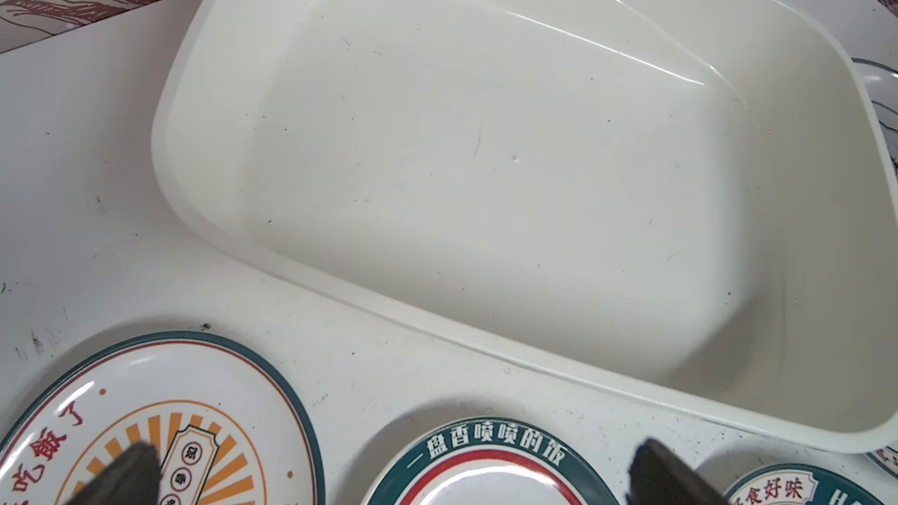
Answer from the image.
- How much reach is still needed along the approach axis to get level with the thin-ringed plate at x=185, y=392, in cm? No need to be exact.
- Close to 15 cm.
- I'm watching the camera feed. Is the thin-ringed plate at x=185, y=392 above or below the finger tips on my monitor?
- The thin-ringed plate at x=185, y=392 appears above the finger tips in the image.
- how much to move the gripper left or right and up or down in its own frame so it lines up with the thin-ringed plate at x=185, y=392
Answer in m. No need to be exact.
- You'd move 0.12 m to the left and 0.14 m down.
